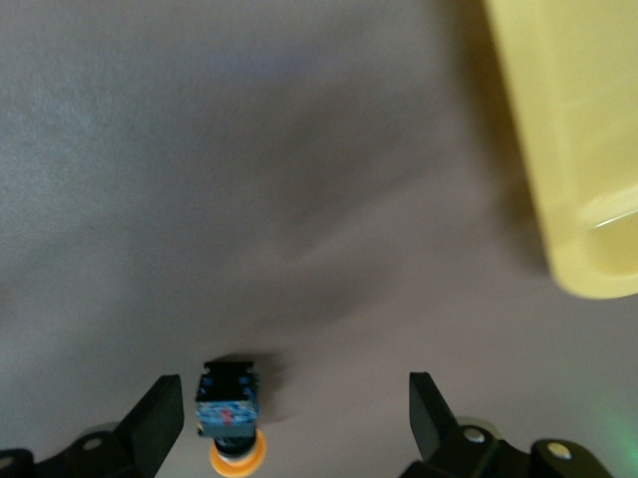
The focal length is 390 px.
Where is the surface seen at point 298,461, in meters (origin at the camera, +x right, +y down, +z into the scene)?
(-0.019, 0.188, 0.326)

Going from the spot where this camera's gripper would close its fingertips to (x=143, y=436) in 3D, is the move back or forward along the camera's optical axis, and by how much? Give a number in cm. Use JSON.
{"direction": "back", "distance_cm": 4.7}

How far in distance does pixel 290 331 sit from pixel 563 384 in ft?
0.682

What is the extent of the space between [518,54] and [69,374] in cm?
29.3

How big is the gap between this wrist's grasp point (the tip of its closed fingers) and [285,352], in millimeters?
80

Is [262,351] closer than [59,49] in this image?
No

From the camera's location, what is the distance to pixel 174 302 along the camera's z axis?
21.2 centimetres

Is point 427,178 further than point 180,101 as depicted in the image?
Yes

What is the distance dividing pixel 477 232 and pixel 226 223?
0.407 feet

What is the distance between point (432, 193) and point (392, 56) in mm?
64

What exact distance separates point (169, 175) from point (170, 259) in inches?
1.87

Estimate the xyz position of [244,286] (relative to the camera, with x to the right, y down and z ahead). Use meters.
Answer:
(-0.041, 0.025, 0.208)

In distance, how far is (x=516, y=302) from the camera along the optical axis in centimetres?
22.5

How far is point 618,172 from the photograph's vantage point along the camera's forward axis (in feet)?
0.591

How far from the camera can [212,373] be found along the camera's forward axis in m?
0.239

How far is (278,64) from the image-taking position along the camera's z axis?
0.145m

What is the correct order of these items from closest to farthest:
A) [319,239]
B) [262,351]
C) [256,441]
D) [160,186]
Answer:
1. [160,186]
2. [319,239]
3. [262,351]
4. [256,441]

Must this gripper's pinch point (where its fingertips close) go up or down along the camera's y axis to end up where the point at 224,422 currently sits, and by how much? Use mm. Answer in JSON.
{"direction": "down", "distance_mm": 52}

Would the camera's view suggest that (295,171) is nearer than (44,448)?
Yes

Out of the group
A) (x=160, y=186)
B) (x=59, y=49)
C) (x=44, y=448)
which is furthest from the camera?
(x=44, y=448)

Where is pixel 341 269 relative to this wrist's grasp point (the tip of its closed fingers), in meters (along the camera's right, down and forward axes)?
(0.021, -0.045, 0.041)

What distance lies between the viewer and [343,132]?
0.529 ft

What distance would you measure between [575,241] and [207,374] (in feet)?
0.697

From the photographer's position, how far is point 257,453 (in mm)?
266

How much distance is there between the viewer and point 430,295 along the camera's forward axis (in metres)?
0.219

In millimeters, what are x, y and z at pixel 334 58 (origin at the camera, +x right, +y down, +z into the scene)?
(5, -69, 144)

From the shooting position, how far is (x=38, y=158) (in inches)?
6.32
